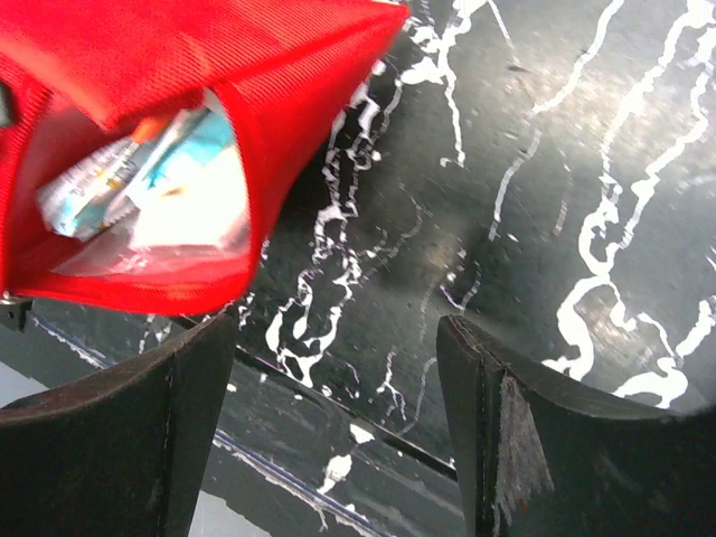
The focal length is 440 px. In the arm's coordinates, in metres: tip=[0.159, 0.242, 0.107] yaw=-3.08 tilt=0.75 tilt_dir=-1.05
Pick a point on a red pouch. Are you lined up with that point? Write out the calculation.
Red pouch: pixel (91, 66)
Where the gripper would land, going straight down: (406, 268)
Error right in the image: about -0.037 m
Error up in the image: about 0.072 m
Image right, in the arm's axes = (cos(yaw), sin(yaw)) = (cos(-3.08), sin(-3.08)) = (-0.998, -0.062)
Image up, in the arm's axes = (-sin(yaw), cos(yaw)) = (0.062, -0.998)
Move = error right * image right + error up * image up = -0.037 * (-0.998, -0.062) + 0.072 * (0.062, -0.998) = (0.041, -0.070) m
New position = tip + move = (0.159, 0.242) + (0.041, -0.070) = (0.200, 0.172) m
Length of the move = sqrt(0.041^2 + (-0.070)^2) = 0.081 m
Lined up (within 0.02 m)? 0.081 >= 0.02, so no
